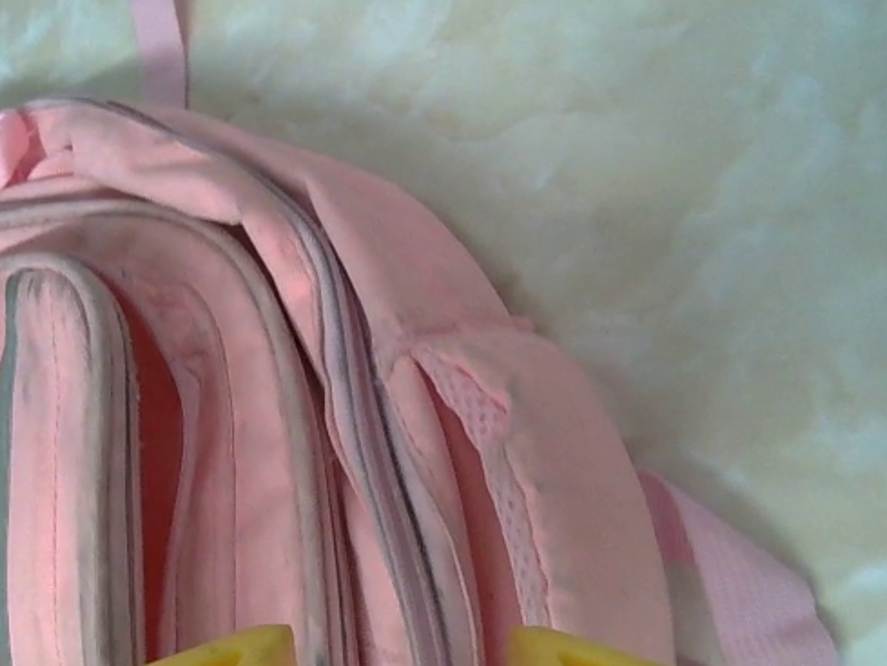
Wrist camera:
Should the camera swing right or left to carry the bag @ x=169, y=385 away from the centre of the view?
[a] right
[b] left
Answer: a
Is the left half of the image free of the part of the bag @ x=169, y=385?
[a] no
[b] yes
Answer: a
